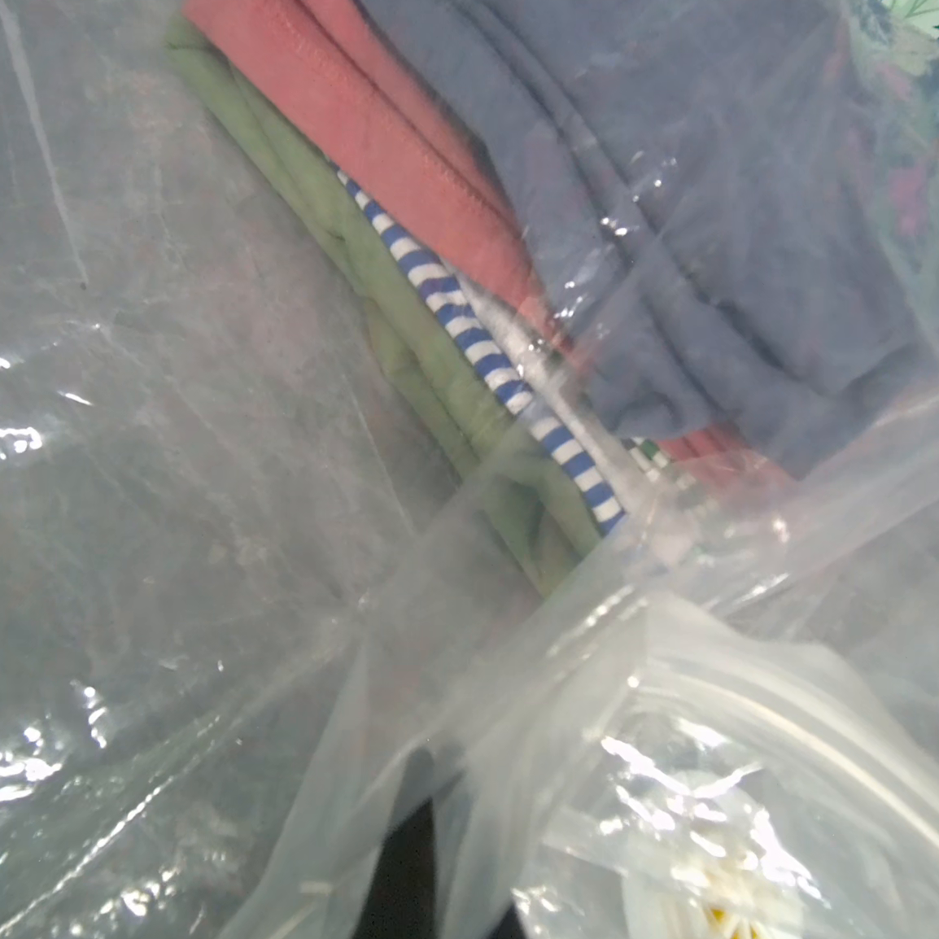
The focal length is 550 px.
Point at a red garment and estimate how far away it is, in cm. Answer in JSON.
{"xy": [295, 37], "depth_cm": 16.5}
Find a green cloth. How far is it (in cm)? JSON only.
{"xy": [295, 169], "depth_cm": 18.3}
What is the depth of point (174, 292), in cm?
17.8
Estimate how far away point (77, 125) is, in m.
0.19
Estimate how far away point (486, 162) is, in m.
0.15
